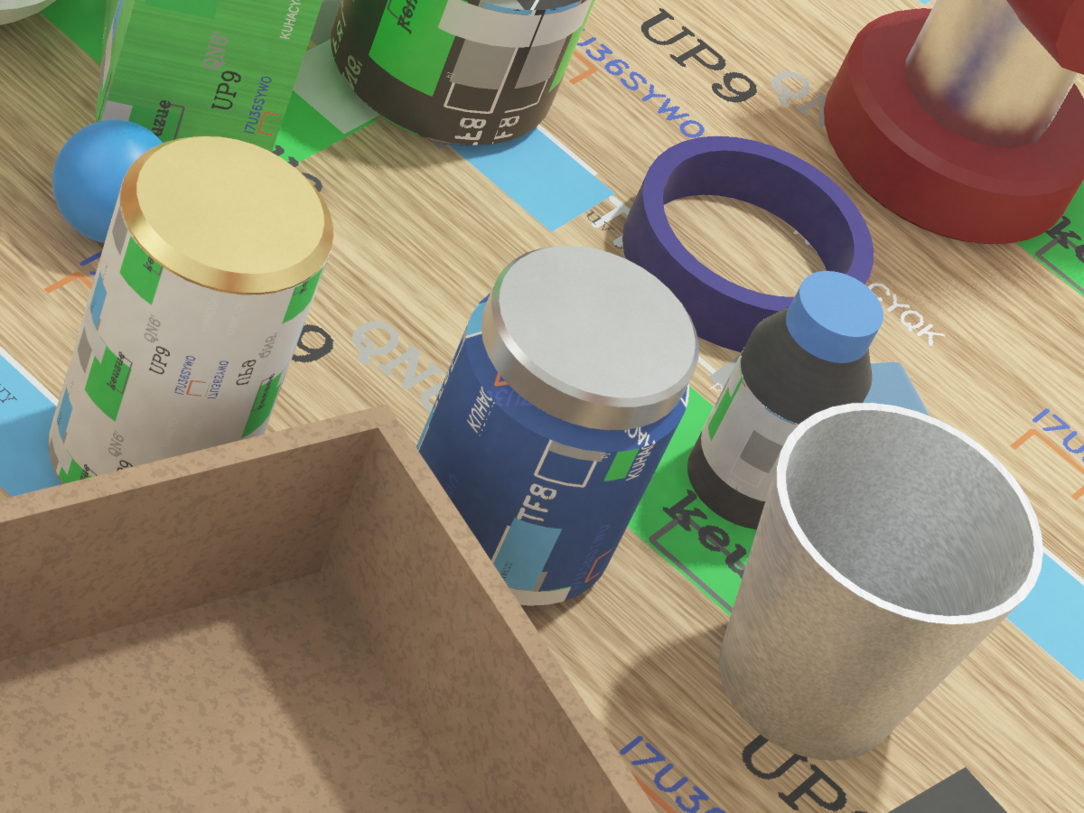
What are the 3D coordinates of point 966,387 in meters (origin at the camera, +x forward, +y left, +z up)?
(1.188, -0.160, 0.007)

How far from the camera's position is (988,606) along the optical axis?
1.018 meters

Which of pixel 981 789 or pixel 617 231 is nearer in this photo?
pixel 981 789

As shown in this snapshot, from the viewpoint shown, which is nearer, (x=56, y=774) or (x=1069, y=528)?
(x=56, y=774)

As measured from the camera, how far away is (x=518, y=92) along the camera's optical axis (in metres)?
1.173

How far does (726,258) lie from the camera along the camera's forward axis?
1195mm

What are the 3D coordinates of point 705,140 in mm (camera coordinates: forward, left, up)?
(1200, -62, 101)

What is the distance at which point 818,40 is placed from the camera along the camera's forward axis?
1.305 metres

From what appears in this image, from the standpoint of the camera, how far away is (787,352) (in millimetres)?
1057

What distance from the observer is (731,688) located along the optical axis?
1044 millimetres

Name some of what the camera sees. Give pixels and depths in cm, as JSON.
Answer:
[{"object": "jar", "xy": [560, 414], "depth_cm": 97.8}, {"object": "cup", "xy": [896, 545], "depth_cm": 105.7}]

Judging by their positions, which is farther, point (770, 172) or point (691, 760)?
point (770, 172)

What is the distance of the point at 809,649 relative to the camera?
99.8 centimetres

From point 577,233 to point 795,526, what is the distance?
0.234 meters

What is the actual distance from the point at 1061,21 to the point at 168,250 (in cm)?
38.4

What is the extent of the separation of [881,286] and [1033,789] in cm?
23.3

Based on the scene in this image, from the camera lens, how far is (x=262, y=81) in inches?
43.62

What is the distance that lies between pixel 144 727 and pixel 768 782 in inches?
8.15
